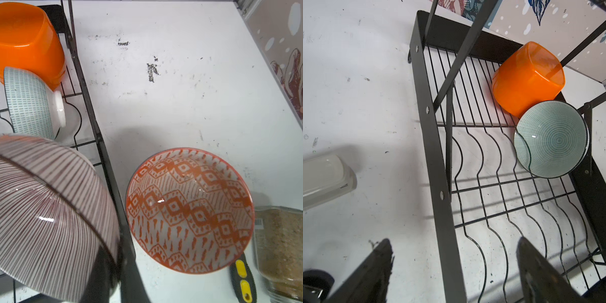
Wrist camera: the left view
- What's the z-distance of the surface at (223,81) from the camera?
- 16.2 inches.
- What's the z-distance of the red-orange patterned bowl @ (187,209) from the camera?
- 8.8 inches.
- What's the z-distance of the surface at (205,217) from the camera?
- 8.5 inches.
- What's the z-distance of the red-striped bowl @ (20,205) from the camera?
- 4.3 inches.
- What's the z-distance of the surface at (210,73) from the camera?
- 16.2 inches.
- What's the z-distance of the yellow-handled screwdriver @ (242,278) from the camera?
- 10.2 inches.
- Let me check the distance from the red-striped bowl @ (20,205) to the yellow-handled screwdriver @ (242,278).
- 11.2 inches.
